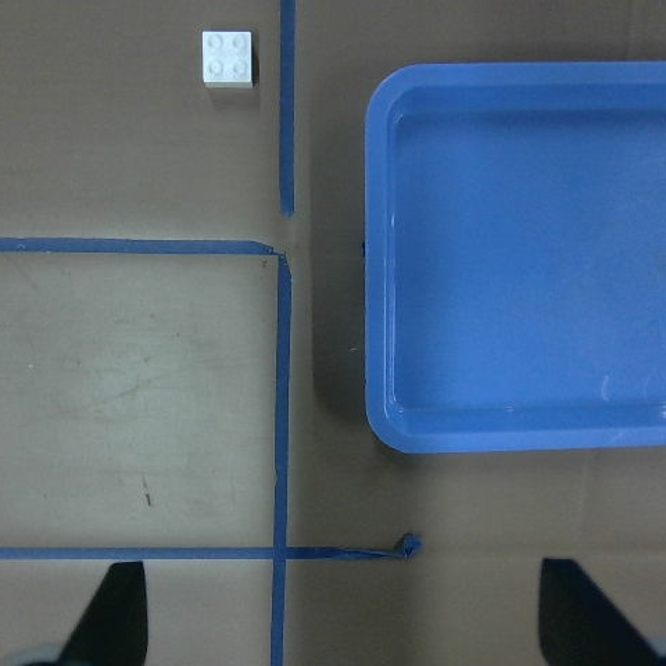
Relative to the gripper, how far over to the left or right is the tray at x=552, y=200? Right: 6.8 inches
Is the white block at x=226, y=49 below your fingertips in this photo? No
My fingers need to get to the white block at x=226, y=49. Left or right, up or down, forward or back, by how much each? Left: 2.3 inches, then up: 8.7 inches, then forward: 11.6 inches
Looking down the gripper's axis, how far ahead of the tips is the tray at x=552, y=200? 12.5 inches
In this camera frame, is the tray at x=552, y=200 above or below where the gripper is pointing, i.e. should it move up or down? Up
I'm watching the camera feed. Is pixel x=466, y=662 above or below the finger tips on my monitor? Below
